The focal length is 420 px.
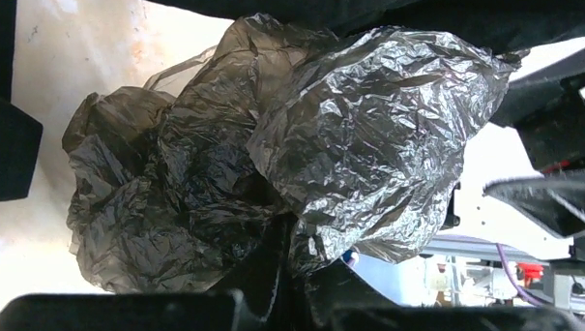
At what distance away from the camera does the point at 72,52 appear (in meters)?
0.25

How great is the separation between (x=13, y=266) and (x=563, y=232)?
337 millimetres

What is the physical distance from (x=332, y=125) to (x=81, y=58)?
0.21 metres

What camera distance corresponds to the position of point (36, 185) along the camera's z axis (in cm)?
23.5

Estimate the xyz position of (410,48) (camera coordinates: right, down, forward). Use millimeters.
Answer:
(34, -34, 119)

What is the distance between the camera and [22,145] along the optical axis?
20.4cm

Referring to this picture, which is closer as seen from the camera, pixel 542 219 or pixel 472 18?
pixel 472 18

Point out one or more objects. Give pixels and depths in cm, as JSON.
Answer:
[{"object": "bag", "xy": [302, 158], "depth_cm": 11.0}]

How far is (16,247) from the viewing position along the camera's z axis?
0.23 m

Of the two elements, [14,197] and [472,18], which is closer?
[472,18]

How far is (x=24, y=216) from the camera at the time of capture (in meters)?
0.23

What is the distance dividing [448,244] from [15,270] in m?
0.68

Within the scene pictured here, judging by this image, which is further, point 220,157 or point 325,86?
point 220,157

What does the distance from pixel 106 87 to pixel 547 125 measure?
1.037 feet

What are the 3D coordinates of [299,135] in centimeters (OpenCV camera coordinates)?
(0.2, -0.8, 11.2)

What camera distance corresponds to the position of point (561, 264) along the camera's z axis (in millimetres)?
591

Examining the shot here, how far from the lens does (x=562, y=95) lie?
299 mm

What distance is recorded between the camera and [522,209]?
26.7 cm
